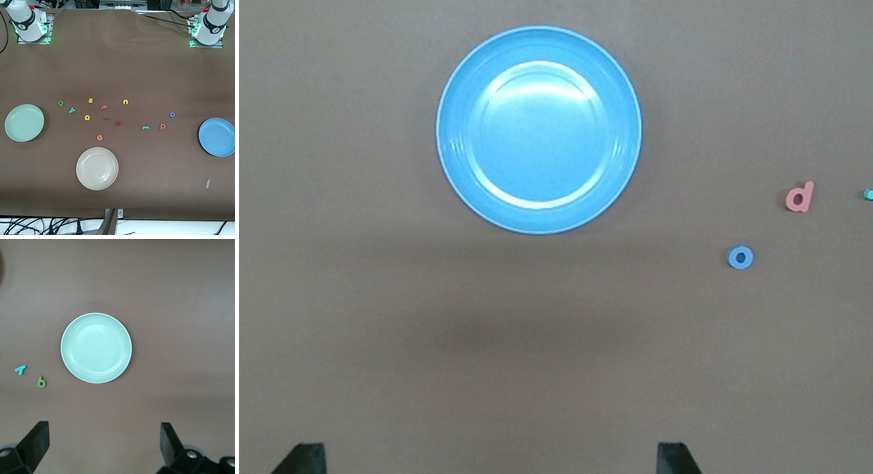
the blue plate near (539, 129) alignment move from the gripper's centerline (centimeters; count right and up as positive) ... (2.0, 14.1)
